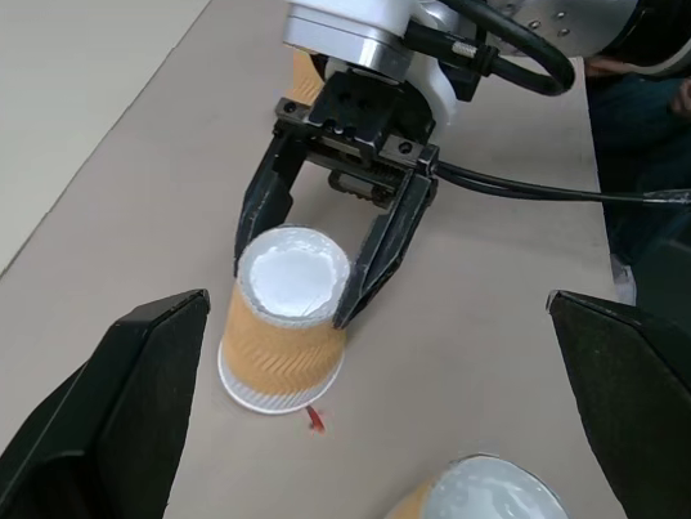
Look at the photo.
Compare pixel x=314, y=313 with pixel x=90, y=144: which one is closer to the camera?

pixel x=314, y=313

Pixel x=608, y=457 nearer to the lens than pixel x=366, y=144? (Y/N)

Y

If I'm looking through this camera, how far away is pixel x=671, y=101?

33.1 inches

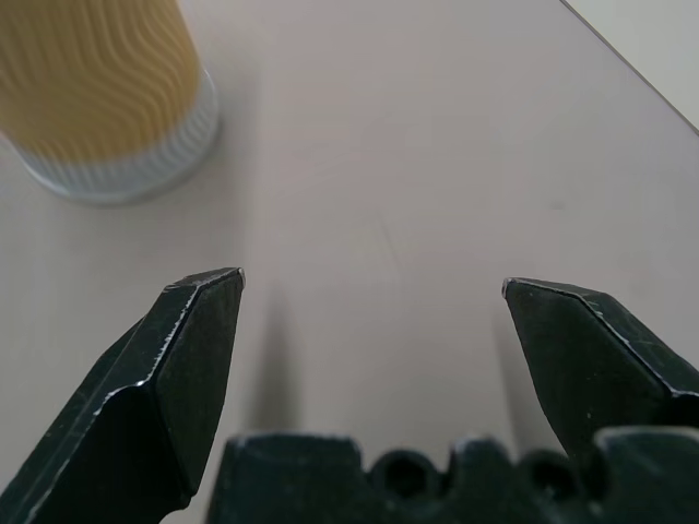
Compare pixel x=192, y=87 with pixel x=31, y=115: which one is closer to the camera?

pixel x=31, y=115

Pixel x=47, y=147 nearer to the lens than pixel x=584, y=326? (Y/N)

N

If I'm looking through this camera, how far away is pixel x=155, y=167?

6.0 inches

